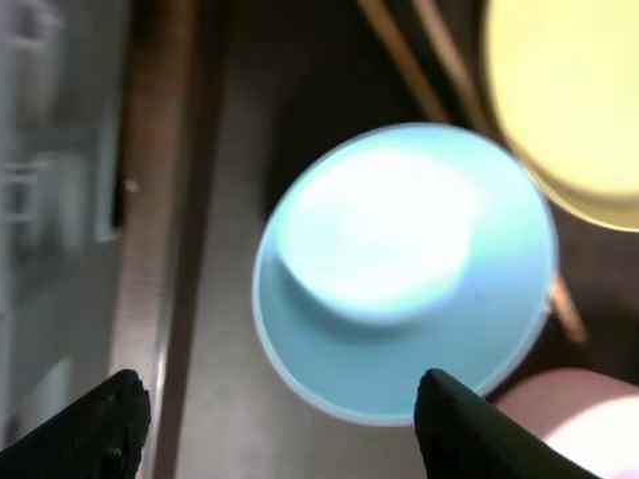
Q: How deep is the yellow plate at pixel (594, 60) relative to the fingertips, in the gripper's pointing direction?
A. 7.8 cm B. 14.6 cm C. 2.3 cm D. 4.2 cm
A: B.
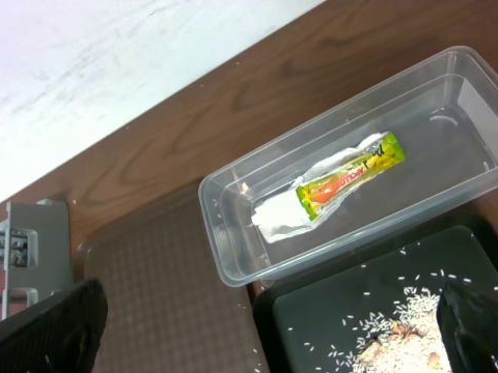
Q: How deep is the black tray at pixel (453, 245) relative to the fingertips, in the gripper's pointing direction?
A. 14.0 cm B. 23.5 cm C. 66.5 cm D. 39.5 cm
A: B.
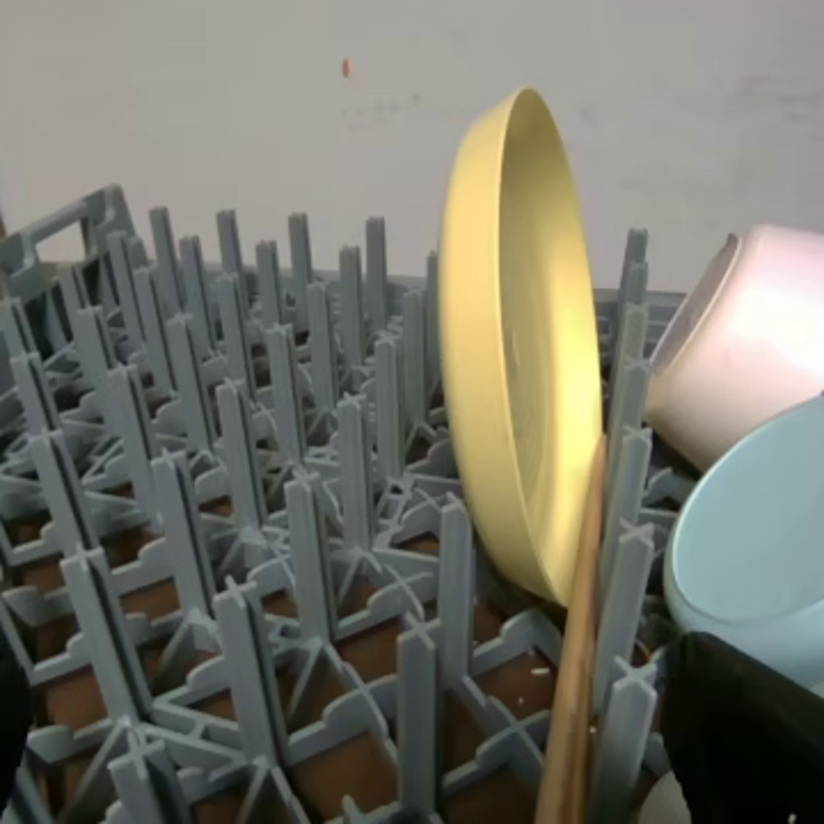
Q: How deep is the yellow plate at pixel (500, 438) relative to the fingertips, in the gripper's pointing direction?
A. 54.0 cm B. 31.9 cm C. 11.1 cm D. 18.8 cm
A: C.
